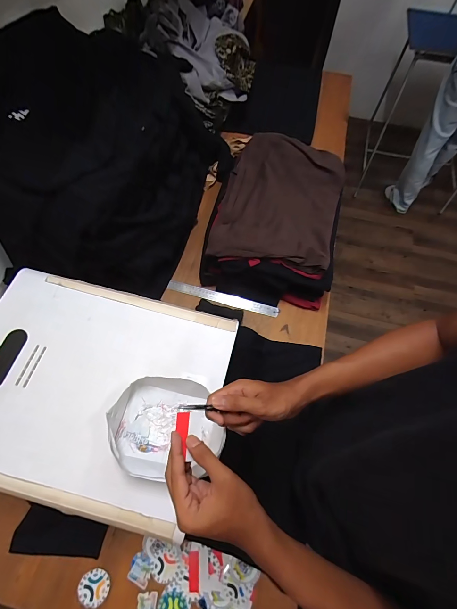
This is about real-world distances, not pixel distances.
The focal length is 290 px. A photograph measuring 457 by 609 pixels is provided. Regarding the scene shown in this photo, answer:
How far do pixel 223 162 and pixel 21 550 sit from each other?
45.77 inches

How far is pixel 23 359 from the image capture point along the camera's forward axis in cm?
55.0

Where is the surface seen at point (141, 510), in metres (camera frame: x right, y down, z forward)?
(-0.142, 0.336, 0.450)

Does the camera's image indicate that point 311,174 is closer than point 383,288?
Yes

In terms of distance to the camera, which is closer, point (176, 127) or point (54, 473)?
point (54, 473)

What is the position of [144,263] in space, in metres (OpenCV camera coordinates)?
(-0.217, -0.103, 0.748)

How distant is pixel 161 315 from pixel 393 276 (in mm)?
1706

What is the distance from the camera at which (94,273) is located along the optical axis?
0.709 meters

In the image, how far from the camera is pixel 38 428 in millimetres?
502

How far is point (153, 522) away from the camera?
44.5cm

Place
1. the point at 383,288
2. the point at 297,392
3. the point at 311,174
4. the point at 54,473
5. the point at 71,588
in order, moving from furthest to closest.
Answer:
the point at 383,288 > the point at 311,174 > the point at 71,588 > the point at 54,473 > the point at 297,392

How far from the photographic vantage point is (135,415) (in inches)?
20.03

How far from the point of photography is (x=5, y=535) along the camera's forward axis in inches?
22.04

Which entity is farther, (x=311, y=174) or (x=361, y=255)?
(x=361, y=255)

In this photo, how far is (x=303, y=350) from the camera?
2.457 ft

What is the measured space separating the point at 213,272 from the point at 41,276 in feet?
1.338

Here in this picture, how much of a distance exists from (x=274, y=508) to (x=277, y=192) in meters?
0.831

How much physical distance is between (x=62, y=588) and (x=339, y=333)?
152.1cm

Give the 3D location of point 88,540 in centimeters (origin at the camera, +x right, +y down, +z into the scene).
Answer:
(-28.4, 48.1, 55.7)

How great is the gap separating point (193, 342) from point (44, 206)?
16.79 inches

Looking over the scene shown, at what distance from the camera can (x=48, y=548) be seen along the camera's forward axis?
1.795 ft

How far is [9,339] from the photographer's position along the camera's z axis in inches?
22.31

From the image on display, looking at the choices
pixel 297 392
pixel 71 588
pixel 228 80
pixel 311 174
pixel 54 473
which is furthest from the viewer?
pixel 228 80
